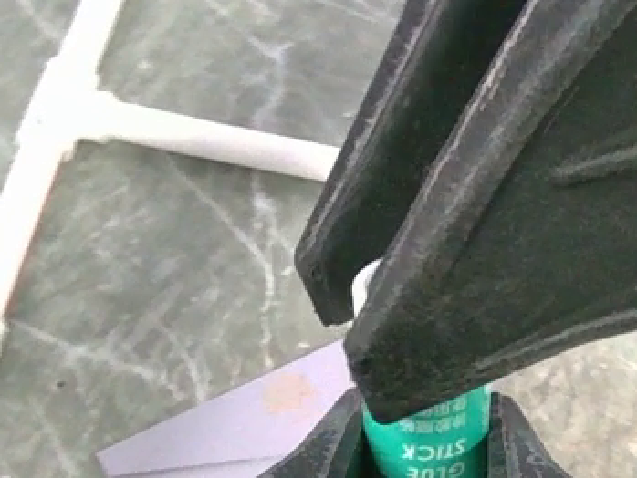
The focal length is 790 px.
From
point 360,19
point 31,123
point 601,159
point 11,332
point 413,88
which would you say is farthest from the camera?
point 360,19

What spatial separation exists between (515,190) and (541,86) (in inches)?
0.46

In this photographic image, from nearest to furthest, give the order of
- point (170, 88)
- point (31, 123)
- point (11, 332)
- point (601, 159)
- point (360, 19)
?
1. point (601, 159)
2. point (11, 332)
3. point (31, 123)
4. point (170, 88)
5. point (360, 19)

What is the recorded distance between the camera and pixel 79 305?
52.0 centimetres

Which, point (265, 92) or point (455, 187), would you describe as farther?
point (265, 92)

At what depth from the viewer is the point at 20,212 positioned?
524mm

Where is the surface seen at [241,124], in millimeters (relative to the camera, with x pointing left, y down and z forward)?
(52, -81, 601)

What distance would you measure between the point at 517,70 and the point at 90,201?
1.654 ft

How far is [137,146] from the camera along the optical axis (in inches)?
22.99

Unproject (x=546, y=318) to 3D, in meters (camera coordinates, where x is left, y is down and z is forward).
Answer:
(-0.028, 0.010, 0.094)

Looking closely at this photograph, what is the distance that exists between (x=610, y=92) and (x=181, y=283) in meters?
0.466

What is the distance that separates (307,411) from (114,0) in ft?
1.117

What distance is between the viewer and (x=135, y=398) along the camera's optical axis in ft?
1.608

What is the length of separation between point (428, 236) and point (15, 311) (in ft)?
1.542

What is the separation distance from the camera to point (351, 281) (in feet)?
0.382

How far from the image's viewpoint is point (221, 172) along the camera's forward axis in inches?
22.76

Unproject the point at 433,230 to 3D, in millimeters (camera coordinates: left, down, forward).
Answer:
(-13, -1, 88)

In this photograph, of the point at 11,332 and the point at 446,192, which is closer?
the point at 446,192

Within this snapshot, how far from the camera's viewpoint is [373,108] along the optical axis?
0.360 ft

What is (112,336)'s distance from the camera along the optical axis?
51.0cm

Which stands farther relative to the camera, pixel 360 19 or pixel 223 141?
pixel 360 19

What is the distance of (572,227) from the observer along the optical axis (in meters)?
0.089

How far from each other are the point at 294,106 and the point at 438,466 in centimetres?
52.0
